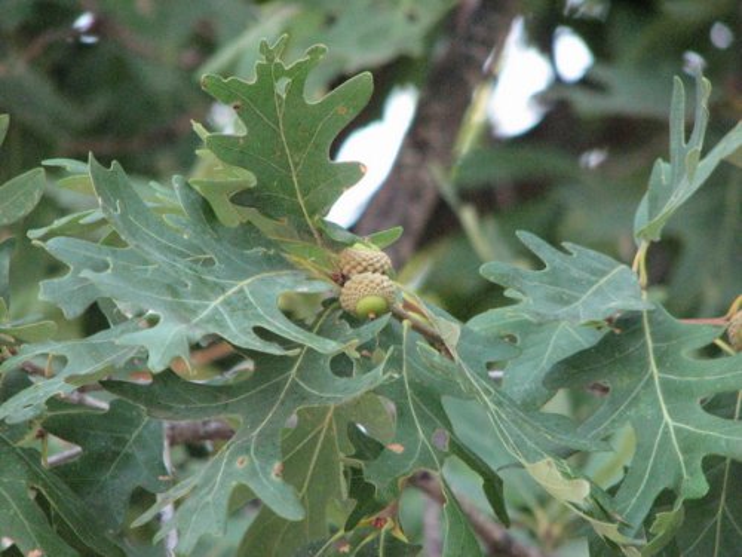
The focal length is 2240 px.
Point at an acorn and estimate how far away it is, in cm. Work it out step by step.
Location: (368, 294)
Edges: (340, 299), (395, 290)
Size in pixels = √((395 - 340)² + (299 - 290)²) = 56 px
Physical size ≈ 1.7 cm
Distance from the camera = focal length × physical size / size in pixels = 2240 × 1.7 / 56 = 68.0 cm
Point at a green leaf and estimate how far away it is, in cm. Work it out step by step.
Location: (181, 277)
Edges: (54, 238), (339, 345)
Size in pixels = √((339 - 54)² + (345 - 238)²) = 304 px
Physical size ≈ 9.1 cm
Distance from the camera = focal length × physical size / size in pixels = 2240 × 9.1 / 304 = 67.1 cm
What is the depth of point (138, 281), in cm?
64.4
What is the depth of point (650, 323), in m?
0.727
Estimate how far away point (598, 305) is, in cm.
71.0
